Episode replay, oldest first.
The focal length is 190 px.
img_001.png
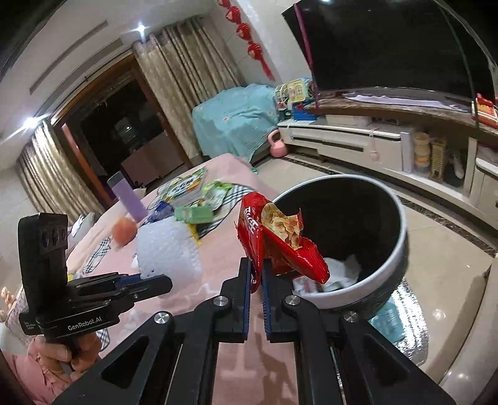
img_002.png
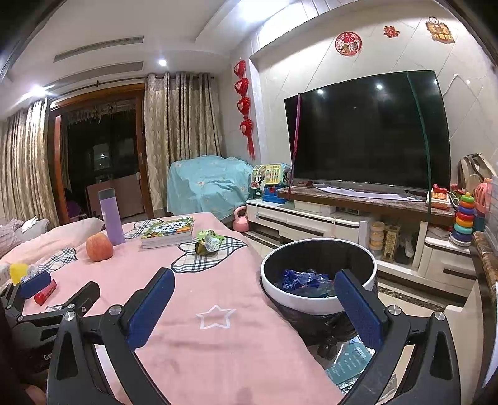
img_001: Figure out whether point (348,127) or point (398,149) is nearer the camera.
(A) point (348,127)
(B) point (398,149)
B

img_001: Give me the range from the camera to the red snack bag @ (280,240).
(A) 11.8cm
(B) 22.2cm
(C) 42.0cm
A

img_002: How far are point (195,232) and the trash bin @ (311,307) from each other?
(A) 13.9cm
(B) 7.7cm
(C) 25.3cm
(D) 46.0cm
D

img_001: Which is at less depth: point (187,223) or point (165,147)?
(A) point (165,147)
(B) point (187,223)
B

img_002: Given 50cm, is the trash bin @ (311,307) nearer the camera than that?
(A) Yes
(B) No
A

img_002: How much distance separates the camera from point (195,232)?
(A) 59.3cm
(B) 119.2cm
A

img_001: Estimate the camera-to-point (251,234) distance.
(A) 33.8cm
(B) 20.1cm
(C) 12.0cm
C

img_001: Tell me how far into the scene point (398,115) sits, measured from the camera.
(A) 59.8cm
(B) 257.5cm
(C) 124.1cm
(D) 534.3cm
A

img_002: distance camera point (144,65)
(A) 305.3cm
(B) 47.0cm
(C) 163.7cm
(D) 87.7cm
C

